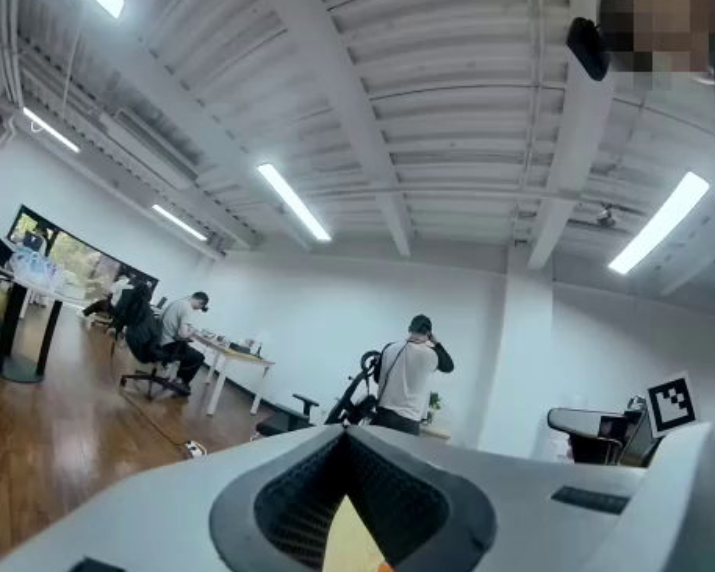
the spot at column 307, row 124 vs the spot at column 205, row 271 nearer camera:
spot at column 307, row 124
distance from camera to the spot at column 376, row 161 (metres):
1.86
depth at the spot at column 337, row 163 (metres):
2.32
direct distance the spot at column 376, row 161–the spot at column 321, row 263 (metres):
2.01
